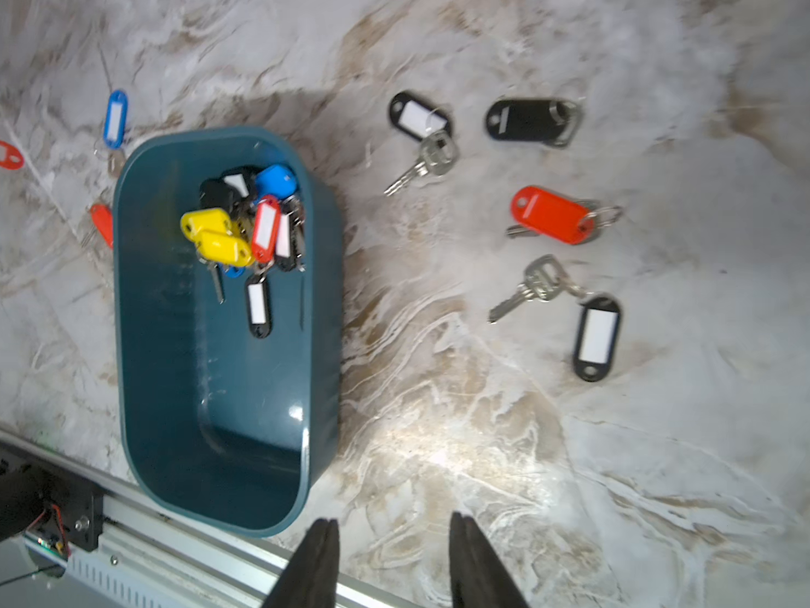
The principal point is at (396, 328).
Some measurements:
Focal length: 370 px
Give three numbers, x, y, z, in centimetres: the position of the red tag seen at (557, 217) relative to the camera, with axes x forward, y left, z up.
22.3, -9.8, 6.1

